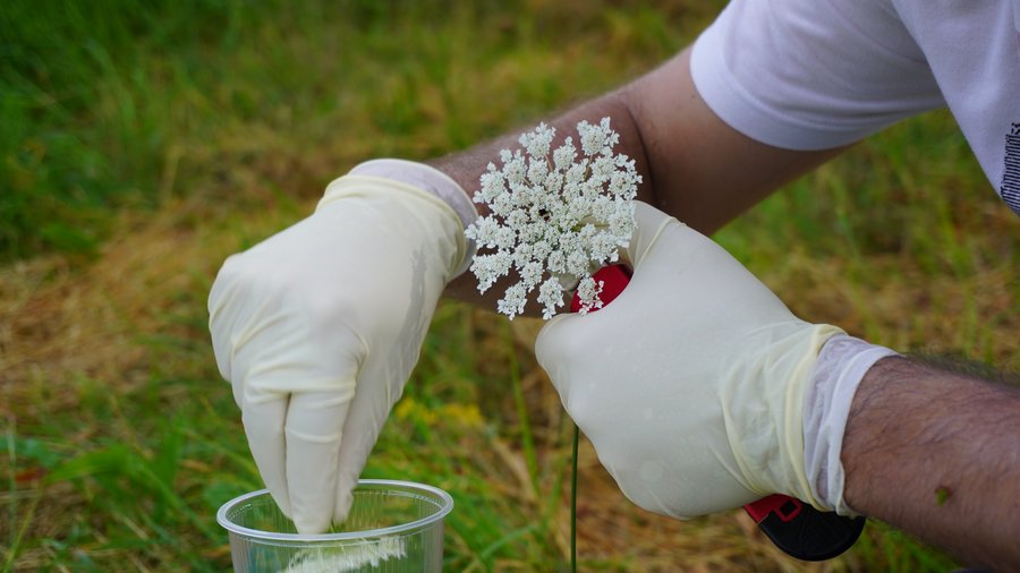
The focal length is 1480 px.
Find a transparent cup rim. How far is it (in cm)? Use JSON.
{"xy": [343, 536], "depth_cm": 59.4}
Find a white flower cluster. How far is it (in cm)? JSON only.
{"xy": [555, 217], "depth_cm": 62.1}
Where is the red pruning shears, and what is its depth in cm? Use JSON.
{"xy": [774, 507], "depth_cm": 64.8}
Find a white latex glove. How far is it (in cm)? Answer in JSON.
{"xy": [334, 327], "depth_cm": 63.9}
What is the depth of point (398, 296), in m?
0.66
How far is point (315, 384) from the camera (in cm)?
63.4
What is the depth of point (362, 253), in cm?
66.4
